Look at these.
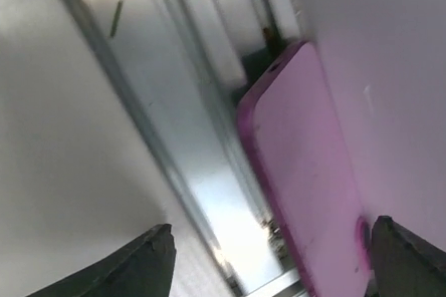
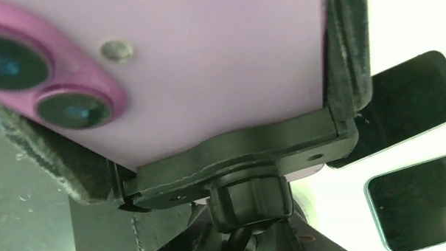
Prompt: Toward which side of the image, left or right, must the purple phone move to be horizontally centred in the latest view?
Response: Right.

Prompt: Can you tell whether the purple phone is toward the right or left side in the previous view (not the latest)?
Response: Right.

